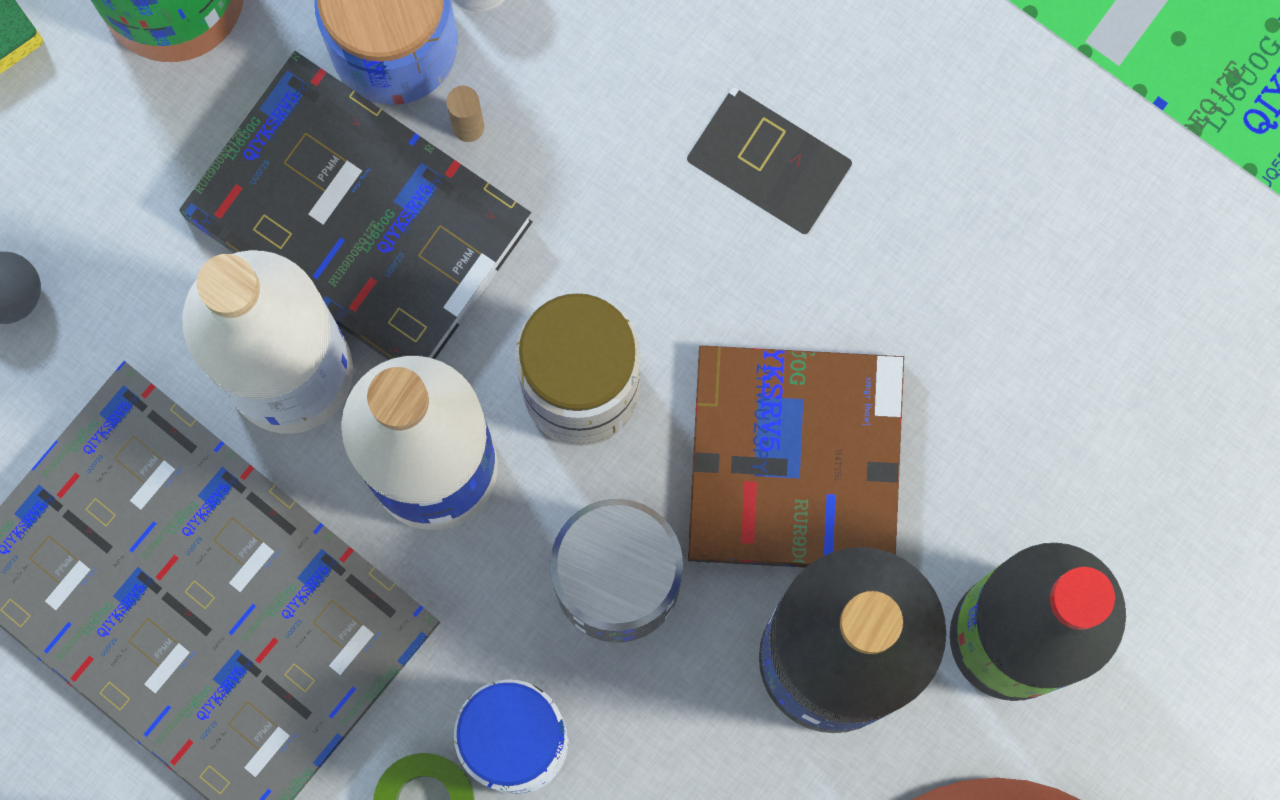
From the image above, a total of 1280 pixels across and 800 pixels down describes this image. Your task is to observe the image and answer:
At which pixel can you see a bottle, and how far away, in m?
[1038, 622], 1.673 m

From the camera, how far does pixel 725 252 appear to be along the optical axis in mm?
1938

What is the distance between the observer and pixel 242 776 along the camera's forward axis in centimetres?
187.7

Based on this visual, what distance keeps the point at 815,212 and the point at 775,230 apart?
1.04 inches

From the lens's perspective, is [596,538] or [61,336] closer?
[596,538]

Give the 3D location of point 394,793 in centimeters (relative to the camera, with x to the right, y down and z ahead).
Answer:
(-14.2, 22.7, 187.5)

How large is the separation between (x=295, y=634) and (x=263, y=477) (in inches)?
3.71

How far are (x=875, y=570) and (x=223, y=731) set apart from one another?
0.44m

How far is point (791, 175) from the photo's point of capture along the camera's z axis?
1.94 m

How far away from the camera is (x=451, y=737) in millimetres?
1898

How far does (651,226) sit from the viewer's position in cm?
194.0

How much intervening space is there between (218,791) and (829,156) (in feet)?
1.71

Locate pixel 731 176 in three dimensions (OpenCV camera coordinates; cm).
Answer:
(5.5, -13.4, 194.4)

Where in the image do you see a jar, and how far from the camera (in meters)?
[579,369], 1.774 meters

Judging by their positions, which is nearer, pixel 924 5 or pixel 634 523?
pixel 634 523

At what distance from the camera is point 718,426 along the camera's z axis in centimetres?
190.3

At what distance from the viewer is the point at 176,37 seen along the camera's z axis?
189.9 centimetres

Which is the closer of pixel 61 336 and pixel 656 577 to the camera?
pixel 656 577

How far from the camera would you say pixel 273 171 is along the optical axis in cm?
191.4
